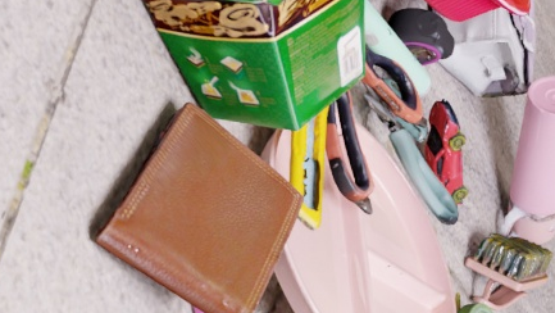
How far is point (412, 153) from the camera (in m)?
0.99
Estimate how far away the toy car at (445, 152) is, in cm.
109.1
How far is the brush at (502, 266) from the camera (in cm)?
124.0
